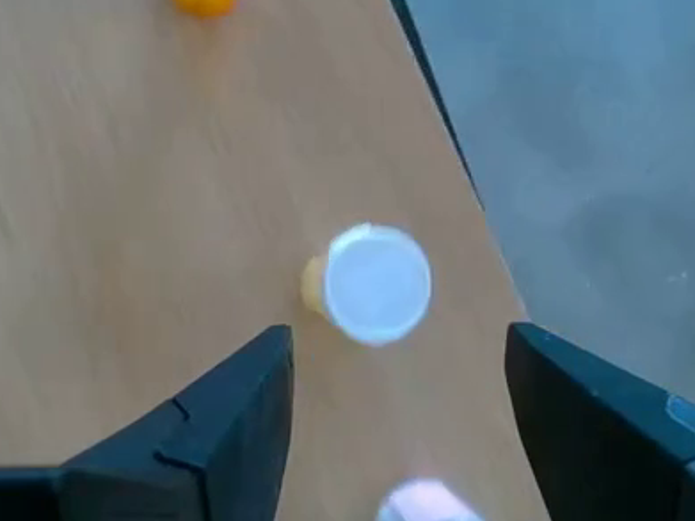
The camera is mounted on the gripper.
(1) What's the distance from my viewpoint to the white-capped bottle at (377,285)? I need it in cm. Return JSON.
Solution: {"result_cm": 13.4}
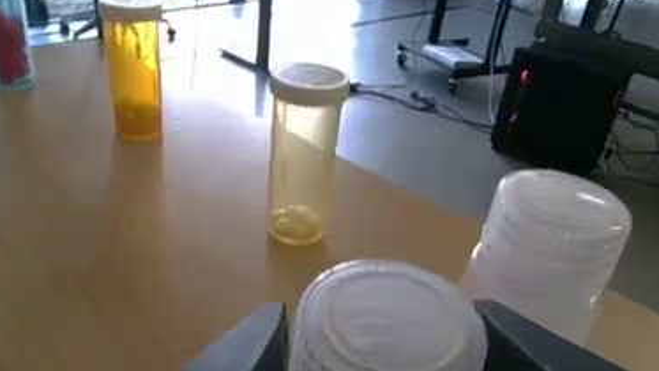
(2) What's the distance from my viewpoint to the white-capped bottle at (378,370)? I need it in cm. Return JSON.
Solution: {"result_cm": 8.4}
